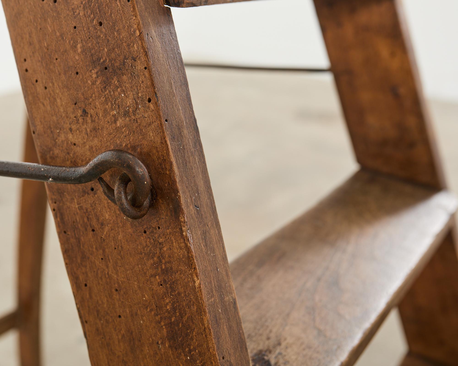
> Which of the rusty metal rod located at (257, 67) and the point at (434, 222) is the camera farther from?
The rusty metal rod located at (257, 67)
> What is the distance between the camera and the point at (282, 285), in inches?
21.3 inches
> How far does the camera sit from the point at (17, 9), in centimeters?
43.6 centimeters
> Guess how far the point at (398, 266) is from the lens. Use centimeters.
55.1 centimeters
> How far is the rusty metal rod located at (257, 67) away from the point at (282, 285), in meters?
0.247 meters
